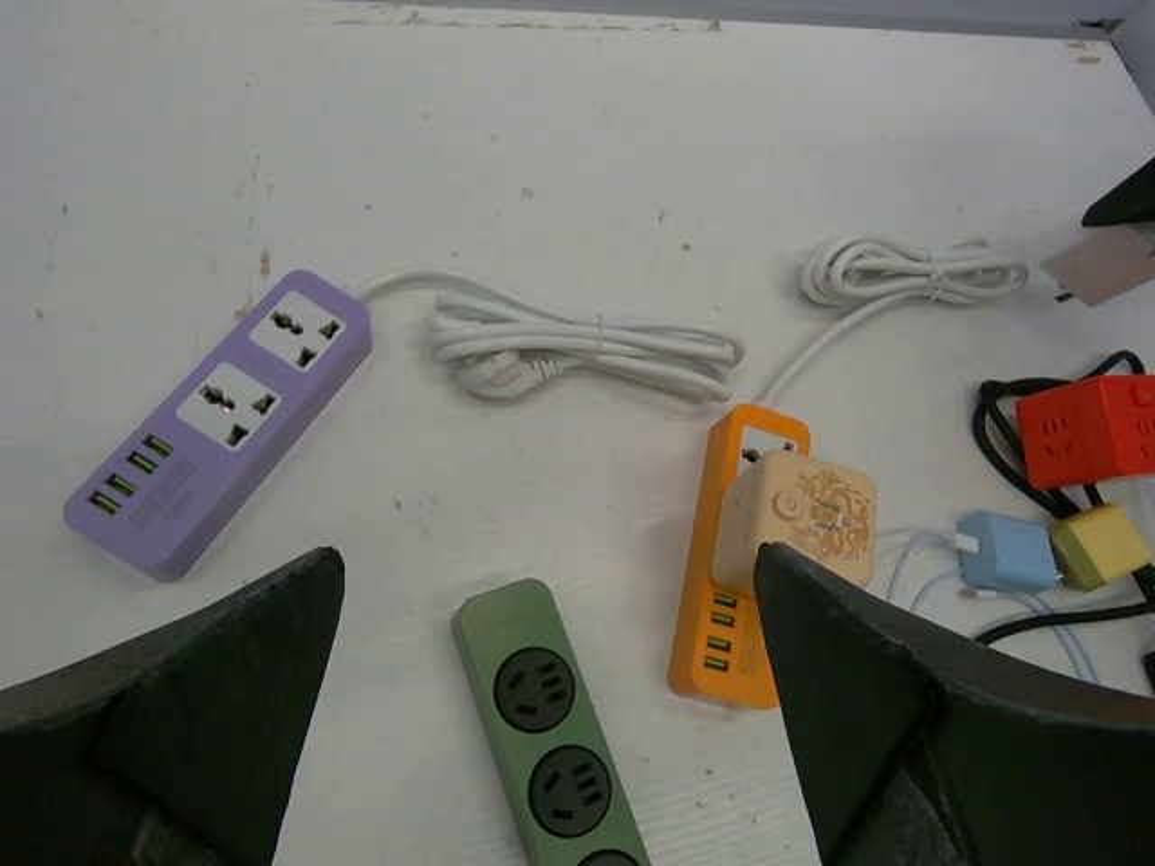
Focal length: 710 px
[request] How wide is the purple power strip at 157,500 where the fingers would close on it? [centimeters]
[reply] about 6 cm
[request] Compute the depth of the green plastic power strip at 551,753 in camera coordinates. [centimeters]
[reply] about 30 cm
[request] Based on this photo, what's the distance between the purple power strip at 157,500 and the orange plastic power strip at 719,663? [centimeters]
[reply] about 26 cm
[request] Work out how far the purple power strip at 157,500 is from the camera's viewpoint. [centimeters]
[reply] about 30 cm
